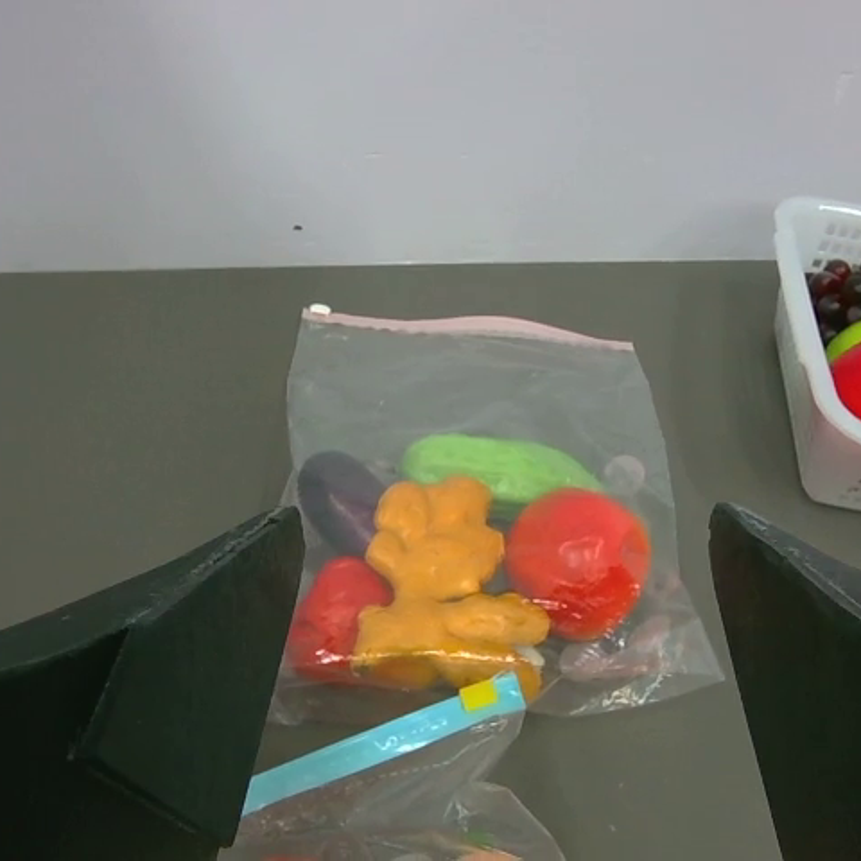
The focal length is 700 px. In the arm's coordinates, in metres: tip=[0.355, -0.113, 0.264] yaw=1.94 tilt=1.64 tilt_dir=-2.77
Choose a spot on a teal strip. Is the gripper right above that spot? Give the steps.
Teal strip: pixel (431, 725)
Spot straight below the gripper: (443, 838)
Offset right in the image ≈ -0.011 m
Offset up in the image ≈ 0.022 m
Image right, in the arm's axes = (cos(yaw), sin(yaw)) = (cos(1.94), sin(1.94)) = (-0.361, 0.933)
Image up, in the arm's axes = (-sin(yaw), cos(yaw)) = (-0.933, -0.361)
Move = offset right × image right + offset up × image up = -0.011 × (-0.361, 0.933) + 0.022 × (-0.933, -0.361) = (-0.017, -0.018) m
Target = tip + move = (0.355, -0.113) + (-0.017, -0.018) = (0.338, -0.131) m
Length of the move = √((-0.017)² + (-0.018)²) = 0.025 m
Lined up (within 0.02 m)? 0.025 ≥ 0.02, so no
